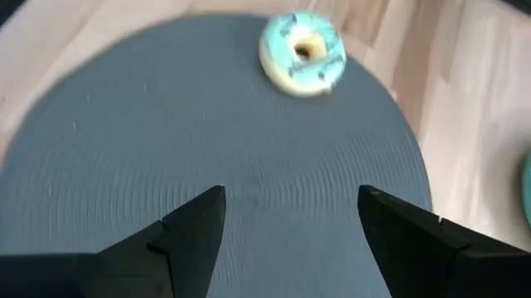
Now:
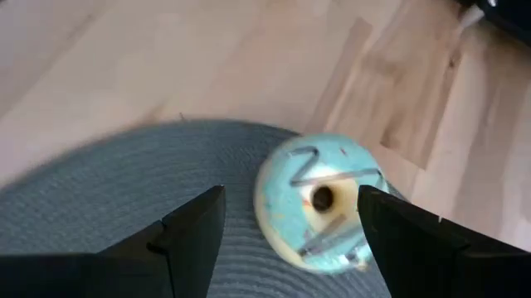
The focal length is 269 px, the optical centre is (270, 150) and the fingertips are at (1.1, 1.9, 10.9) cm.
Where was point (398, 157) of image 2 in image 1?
[354, 38]
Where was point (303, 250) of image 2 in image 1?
[290, 69]
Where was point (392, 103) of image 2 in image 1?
[348, 3]
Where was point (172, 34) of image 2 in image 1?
out of view
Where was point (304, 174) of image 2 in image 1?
[288, 27]
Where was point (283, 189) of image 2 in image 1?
[276, 37]
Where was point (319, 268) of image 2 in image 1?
[301, 82]
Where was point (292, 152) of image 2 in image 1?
[279, 16]
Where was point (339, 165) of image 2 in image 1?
[310, 25]
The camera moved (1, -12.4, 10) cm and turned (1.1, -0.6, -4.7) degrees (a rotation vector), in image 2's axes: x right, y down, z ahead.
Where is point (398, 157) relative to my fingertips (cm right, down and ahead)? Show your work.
In image 1: (354, 38)
Lens distortion: small
With the camera's turn undone = (354, 38) rotated by (-1.1, 0.6, 4.7) degrees = (365, 51)
Disparity in y = 51 - 157 = -106 px
Pixels from centre = 51 - 150 = -99 px
Depth = (focal length · move down - pixels from centre · move ahead) / disparity = (269 · (-12.4) - (-99) · 10) / (-106) = (-3335.6 - (-990)) / (-106) = -2345.6 / (-106) = 22.1 cm
Right of the camera = (x - centre x) · depth / focal length = (398 - 270) · 22.1 / 269 = 10.5 cm
Down from the camera = (y - centre y) · depth / focal length = (157 - 150) · 22.1 / 269 = 0.6 cm
Offset = (right, down, depth) - fingertips = (10.5, 0.6, 22.1) - (1.1, 1.9, 10.9) = (9.4, -1.3, 11.2) cm
If I closed now, would that point be between the fingertips? no
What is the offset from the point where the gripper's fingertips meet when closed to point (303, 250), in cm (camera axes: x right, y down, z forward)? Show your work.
In image 1: (290, 69)
Lens distortion: small
With the camera's turn undone = (290, 69) rotated by (-1.1, 0.6, 4.7) degrees = (299, 77)
Disparity in y = 77 - 250 = -173 px
Pixels from centre = 77 - 150 = -73 px
Depth = (focal length · move down - pixels from centre · move ahead) / disparity = (269 · (-12.4) - (-73) · 10) / (-173) = (-3335.6 - (-730)) / (-173) = -2605.6 / (-173) = 15.1 cm
Right of the camera = (x - centre x) · depth / focal length = (303 - 270) · 15.1 / 269 = 1.9 cm
Down from the camera = (y - centre y) · depth / focal length = (250 - 150) · 15.1 / 269 = 5.6 cm
Offset = (right, down, depth) - fingertips = (1.9, 5.6, 15.1) - (1.1, 1.9, 10.9) = (0.8, 3.7, 4.2) cm
If I closed now, would that point be between the fingertips? no
